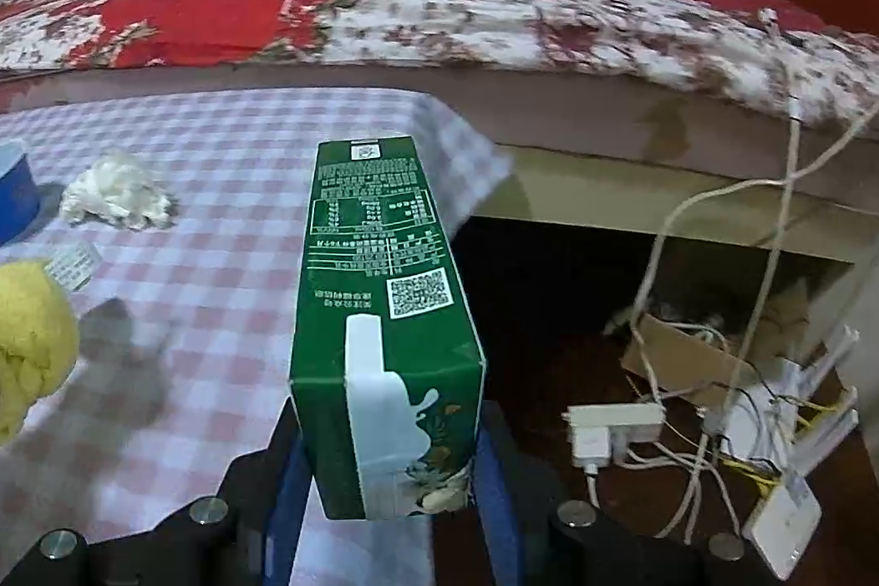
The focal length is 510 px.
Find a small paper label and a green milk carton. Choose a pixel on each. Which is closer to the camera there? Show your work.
Small paper label: at (74, 265), depth: about 27.5 cm
Green milk carton: at (385, 355), depth: about 9.7 cm
Comparison: 9.7 < 27.5
Closer to the camera: green milk carton
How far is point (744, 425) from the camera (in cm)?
62.2
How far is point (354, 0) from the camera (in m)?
0.446
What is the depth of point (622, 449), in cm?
61.4
